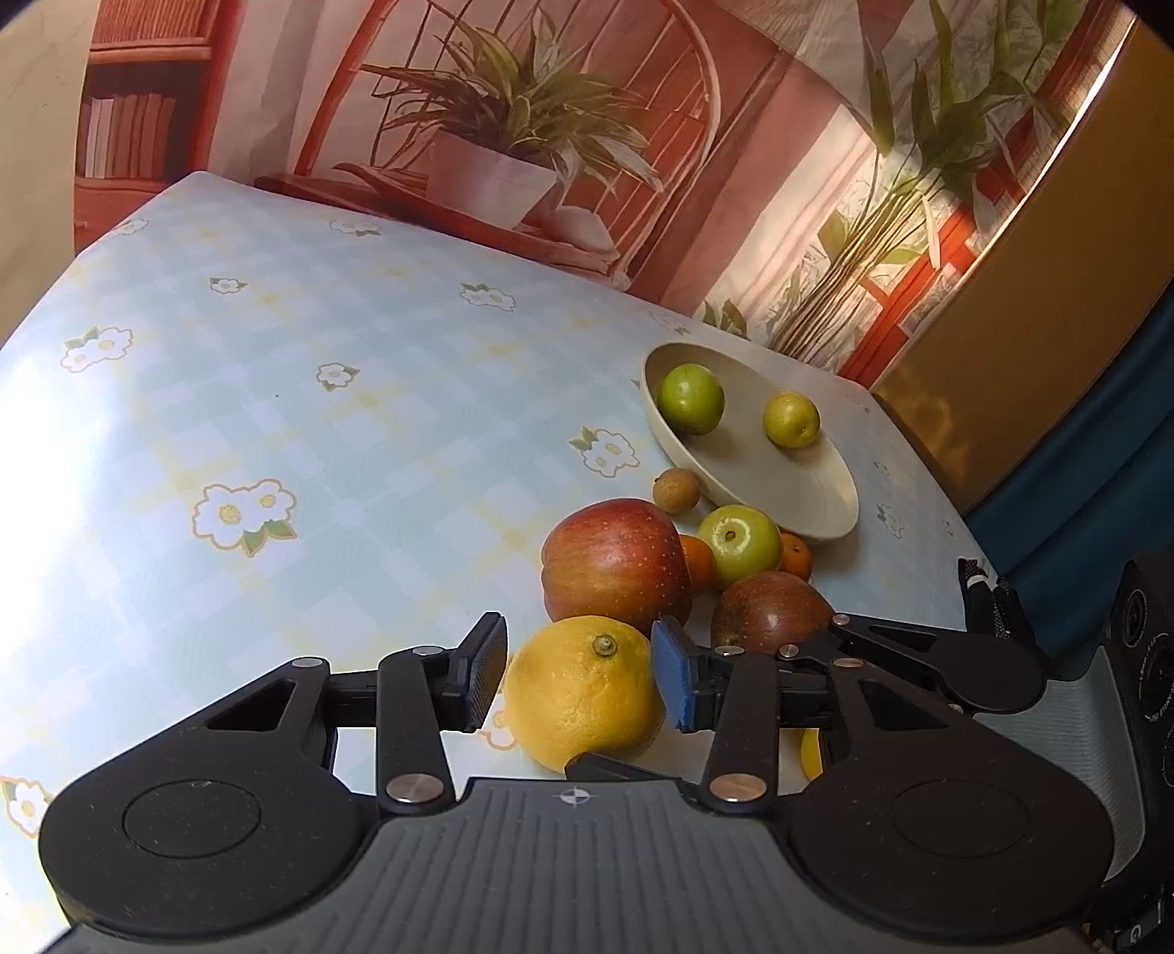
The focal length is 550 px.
[request] In a top-bottom mirrored copy of this photo, which side shows the beige plate at 805,492, left or right?
[reply] right
[request] If a printer prints this photo starting from its bottom edge, which of the green fruit at 690,398 or the red apple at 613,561 gets printed first?
[reply] the red apple
[request] If a portrait-mode effect kept the foreground crisp and blurred the background, which of the green fruit at 690,398 or the red apple would end up blurrier?
[reply] the green fruit
[request] If the photo were flipped upside down, which of the green fruit at 690,398 or the red apple would end up nearer the bottom edge?
[reply] the green fruit
